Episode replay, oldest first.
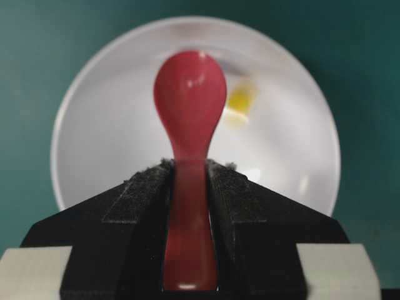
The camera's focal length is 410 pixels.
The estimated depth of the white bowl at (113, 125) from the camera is 26.1 centimetres.
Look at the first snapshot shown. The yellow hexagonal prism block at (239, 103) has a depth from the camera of 26.9 centimetres.
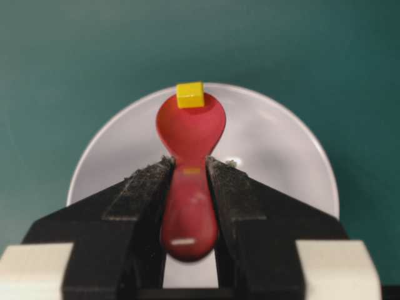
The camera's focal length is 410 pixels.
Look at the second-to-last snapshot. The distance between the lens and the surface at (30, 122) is 30.0 centimetres.
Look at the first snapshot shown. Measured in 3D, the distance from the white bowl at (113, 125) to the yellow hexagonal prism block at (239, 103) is 8.3 centimetres.
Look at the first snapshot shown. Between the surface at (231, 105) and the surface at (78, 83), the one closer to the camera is the surface at (78, 83).
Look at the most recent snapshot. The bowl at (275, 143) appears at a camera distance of 27.2 centimetres.
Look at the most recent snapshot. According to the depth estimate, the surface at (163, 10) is 38.6 centimetres from the camera.
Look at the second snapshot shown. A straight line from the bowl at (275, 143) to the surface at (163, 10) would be 19.3 centimetres long.
